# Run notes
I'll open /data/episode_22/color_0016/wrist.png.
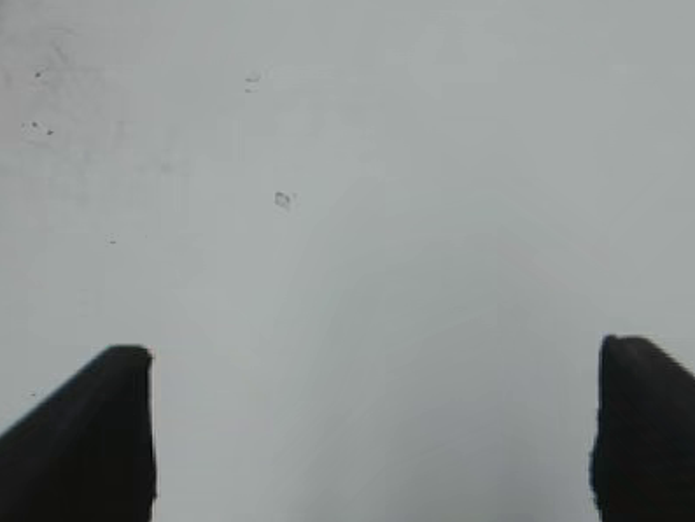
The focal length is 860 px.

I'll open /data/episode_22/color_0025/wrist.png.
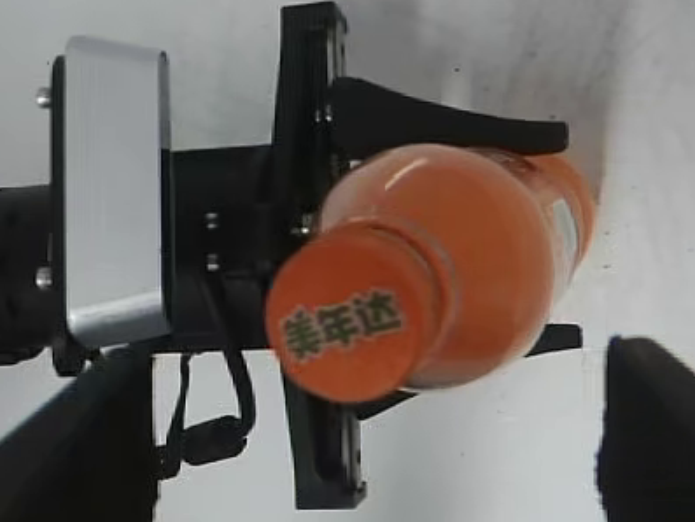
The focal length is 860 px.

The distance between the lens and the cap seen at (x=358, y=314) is 148 millimetres.
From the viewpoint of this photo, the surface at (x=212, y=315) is 262 millimetres away.
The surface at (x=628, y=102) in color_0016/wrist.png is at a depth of 466 millimetres.
